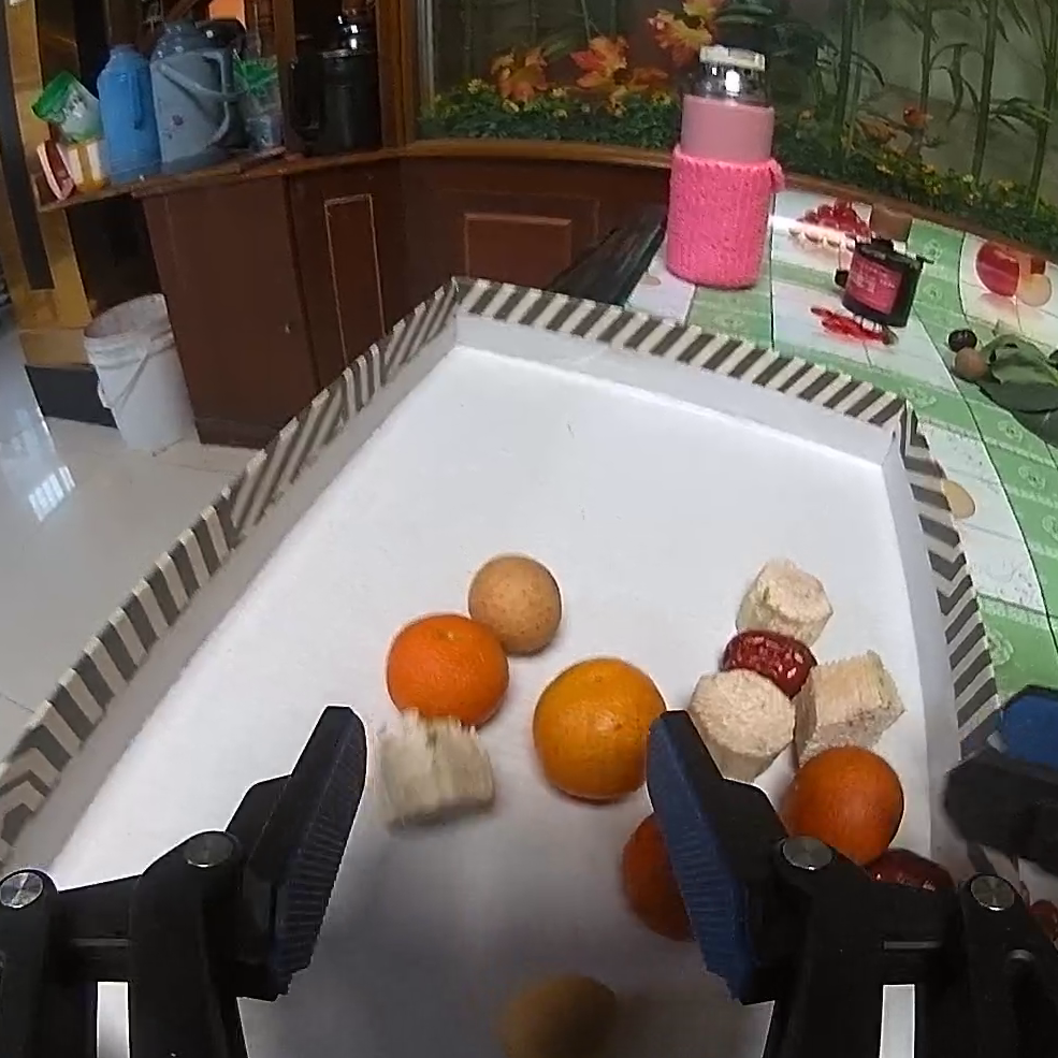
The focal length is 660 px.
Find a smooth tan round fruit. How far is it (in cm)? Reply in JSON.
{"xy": [513, 591], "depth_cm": 17.6}
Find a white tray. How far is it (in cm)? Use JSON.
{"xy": [646, 475], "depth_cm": 25.4}
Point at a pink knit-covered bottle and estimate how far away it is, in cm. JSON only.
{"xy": [728, 179], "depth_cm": 38.7}
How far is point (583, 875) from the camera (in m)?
0.143
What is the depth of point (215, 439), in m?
1.618
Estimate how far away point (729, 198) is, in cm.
39.7
